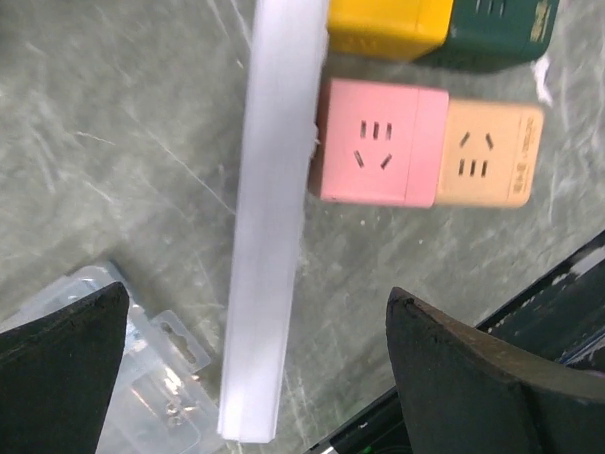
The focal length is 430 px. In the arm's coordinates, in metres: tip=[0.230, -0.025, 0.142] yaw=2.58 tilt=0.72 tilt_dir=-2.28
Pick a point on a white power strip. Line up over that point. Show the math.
White power strip: pixel (289, 29)
Where the gripper would land: (248, 261)
Offset right in the image ~ 0.018 m
Offset up in the image ~ 0.100 m
Image right, in the arm's axes = (cos(yaw), sin(yaw)) = (cos(2.58), sin(2.58)) = (-0.846, 0.533)
Image up, in the arm's axes = (-sin(yaw), cos(yaw)) = (-0.533, -0.846)
Move = offset right * image right + offset up * image up = 0.018 * (-0.846, 0.533) + 0.100 * (-0.533, -0.846) = (-0.069, -0.075) m
Goal = tip + move = (0.230, -0.025) + (-0.069, -0.075) = (0.161, -0.100) m
Distance to move = sqrt((-0.069)**2 + (-0.075)**2) = 0.102 m
Lined up already (within 0.02 m)? 0.102 >= 0.02, so no
